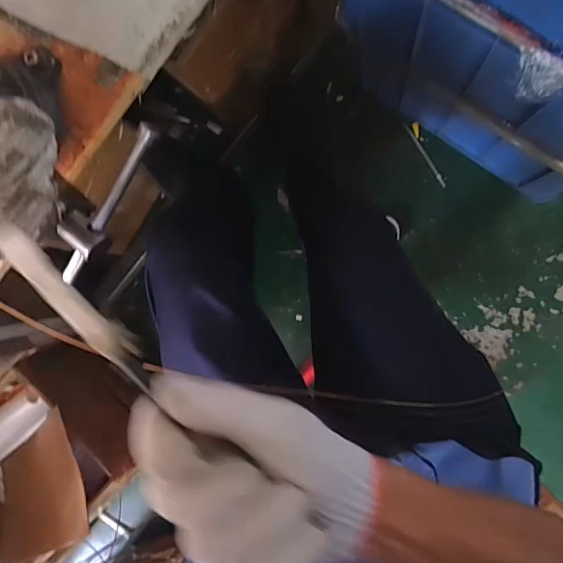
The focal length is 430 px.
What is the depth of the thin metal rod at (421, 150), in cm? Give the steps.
Opposite edges: (405, 123), (445, 187)
Actual size ≈ 18.3 cm
Size in the image = √((445 - 405)² + (187 - 123)²) = 75 px
Distance from the camera = focal length × actual size / size in the image = 430 × 18.3 / 75 = 104.9 cm
